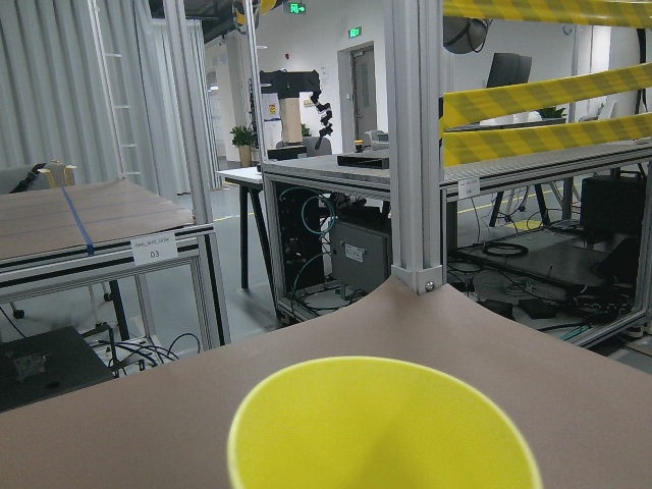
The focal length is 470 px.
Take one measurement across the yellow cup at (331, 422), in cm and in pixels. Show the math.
True span ≈ 9.6 cm
Edges: (233, 422), (511, 422)
Span in the image = 511 - 233 = 278 px
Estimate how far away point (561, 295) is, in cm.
218.5
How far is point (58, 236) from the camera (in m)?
0.935
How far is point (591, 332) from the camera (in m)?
1.832
